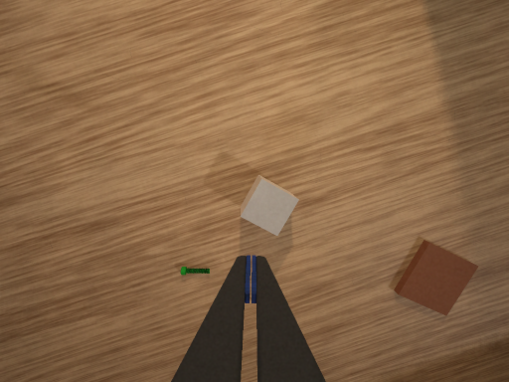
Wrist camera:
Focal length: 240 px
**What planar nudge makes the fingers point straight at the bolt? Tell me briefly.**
About 6.8 centimetres to the left and 10.0 centimetres down.

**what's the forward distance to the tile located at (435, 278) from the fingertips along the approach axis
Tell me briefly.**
13.8 centimetres more.

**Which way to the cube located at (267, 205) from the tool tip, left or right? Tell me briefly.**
Pretty sure it's right.

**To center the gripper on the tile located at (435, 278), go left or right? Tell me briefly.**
Hmm, right.

